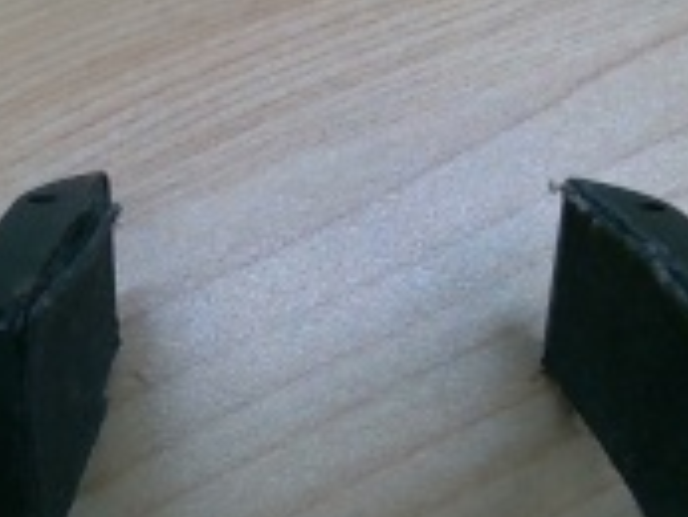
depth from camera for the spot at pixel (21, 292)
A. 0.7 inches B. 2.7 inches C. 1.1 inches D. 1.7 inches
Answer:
B. 2.7 inches
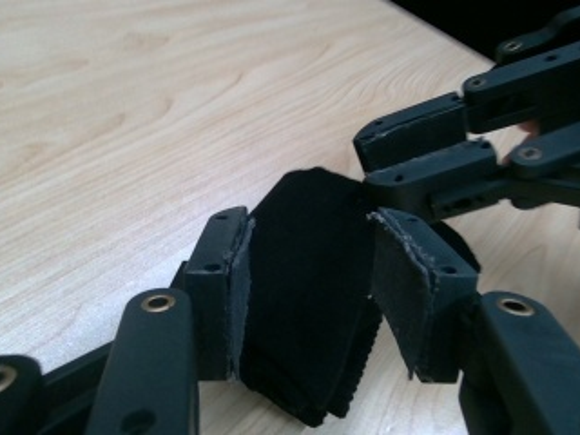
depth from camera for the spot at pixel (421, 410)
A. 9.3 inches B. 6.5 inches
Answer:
B. 6.5 inches
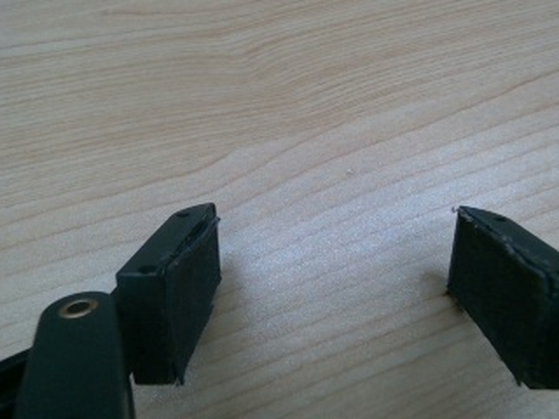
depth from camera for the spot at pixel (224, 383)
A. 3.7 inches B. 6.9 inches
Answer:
A. 3.7 inches
